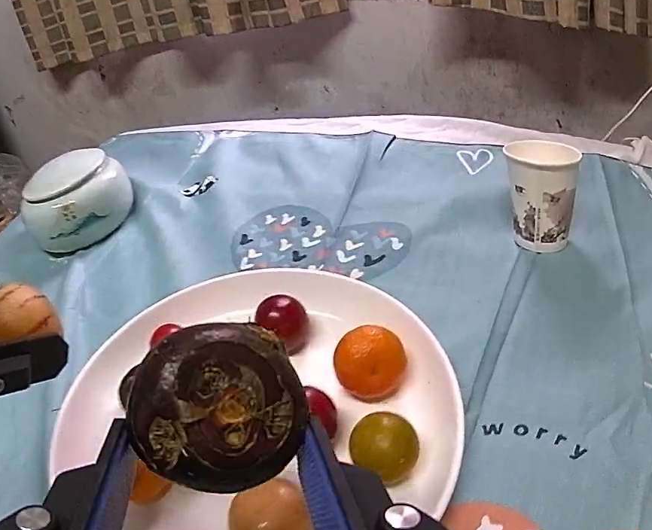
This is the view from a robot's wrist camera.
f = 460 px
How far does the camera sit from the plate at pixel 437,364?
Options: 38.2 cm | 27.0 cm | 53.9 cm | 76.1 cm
27.0 cm
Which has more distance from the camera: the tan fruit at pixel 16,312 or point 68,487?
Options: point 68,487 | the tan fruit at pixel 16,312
the tan fruit at pixel 16,312
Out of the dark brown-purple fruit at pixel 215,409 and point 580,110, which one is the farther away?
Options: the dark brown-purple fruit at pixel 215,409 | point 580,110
point 580,110
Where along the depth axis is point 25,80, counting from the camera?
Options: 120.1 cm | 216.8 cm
120.1 cm
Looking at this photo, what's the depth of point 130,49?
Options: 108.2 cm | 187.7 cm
108.2 cm
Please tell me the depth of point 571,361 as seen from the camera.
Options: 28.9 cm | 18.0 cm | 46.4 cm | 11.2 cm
28.9 cm
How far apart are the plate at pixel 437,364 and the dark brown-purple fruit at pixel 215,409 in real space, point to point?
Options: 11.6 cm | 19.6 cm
19.6 cm
